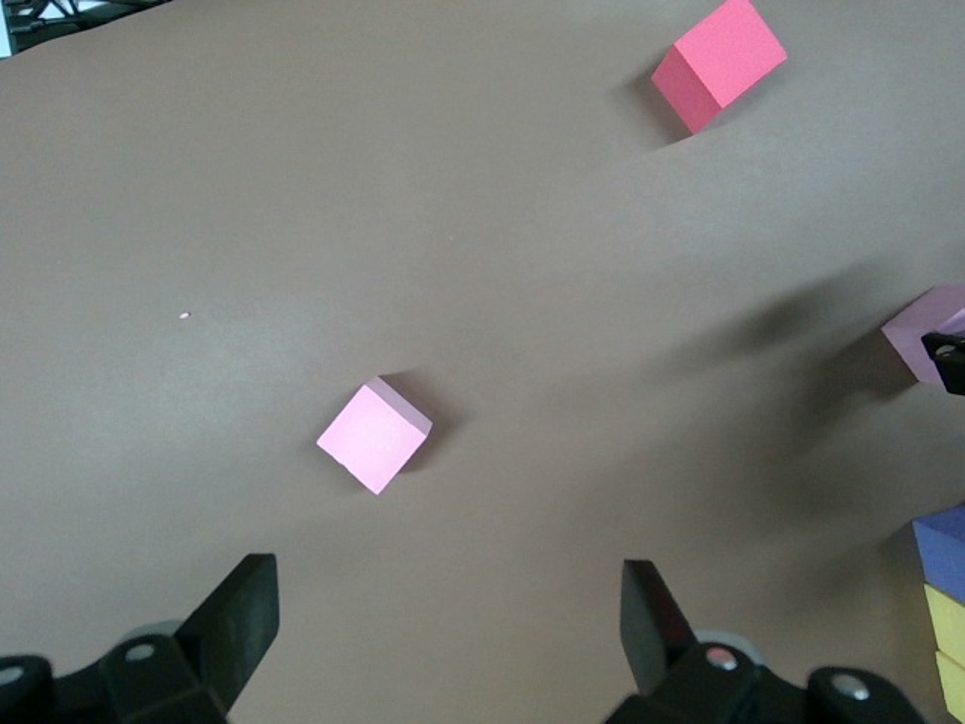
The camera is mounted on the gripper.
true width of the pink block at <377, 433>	6 cm
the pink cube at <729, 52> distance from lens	42 cm
